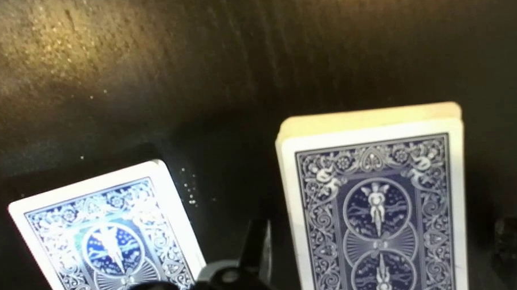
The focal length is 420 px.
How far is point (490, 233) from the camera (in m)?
0.17
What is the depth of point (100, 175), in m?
0.16
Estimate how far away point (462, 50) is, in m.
0.15
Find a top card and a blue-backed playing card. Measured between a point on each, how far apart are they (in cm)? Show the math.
Top card: pixel (105, 227), depth ≈ 16.8 cm
Blue-backed playing card: pixel (370, 162), depth ≈ 14.8 cm
Difference in the image plane ≈ 10.6 cm
Depth difference = 16.8 - 14.8 = 2.0 cm
Straight-line distance = √(difference in the image plane² + depth difference²) = √(10.6² + 2.0²) = 10.8 cm
